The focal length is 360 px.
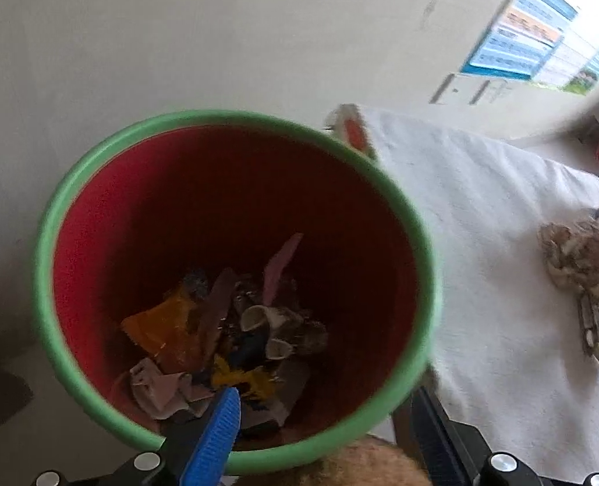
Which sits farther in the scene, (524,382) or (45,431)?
(45,431)

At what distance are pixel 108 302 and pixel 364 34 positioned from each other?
1.495ft

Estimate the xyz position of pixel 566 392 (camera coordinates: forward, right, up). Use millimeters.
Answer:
(230, 237, -123)

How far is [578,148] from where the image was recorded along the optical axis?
5.397 ft

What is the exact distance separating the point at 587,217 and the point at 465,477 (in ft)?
1.655

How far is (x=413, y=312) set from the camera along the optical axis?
19.8 cm

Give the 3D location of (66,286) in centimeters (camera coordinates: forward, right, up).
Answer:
(18.2, -14.1, -1.9)

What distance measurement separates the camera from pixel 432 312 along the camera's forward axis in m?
0.191

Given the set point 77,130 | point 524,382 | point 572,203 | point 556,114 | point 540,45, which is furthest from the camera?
point 556,114

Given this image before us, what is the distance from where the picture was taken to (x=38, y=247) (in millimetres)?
159

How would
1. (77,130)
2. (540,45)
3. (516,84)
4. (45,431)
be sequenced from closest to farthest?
1. (77,130)
2. (45,431)
3. (540,45)
4. (516,84)

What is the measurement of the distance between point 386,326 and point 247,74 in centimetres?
34.5

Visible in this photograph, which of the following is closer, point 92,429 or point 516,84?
point 92,429

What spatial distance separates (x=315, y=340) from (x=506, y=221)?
0.226 m

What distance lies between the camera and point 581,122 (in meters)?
1.564

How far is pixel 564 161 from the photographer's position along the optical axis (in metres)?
1.459

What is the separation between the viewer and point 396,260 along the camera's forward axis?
0.236 meters

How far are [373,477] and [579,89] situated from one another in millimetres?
1658

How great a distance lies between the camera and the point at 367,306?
0.270m

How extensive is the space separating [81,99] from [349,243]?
0.308 m

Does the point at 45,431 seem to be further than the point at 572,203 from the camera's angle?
Yes

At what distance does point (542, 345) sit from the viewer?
24.9cm

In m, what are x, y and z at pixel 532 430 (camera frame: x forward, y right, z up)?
(0.204, 0.181, -0.138)
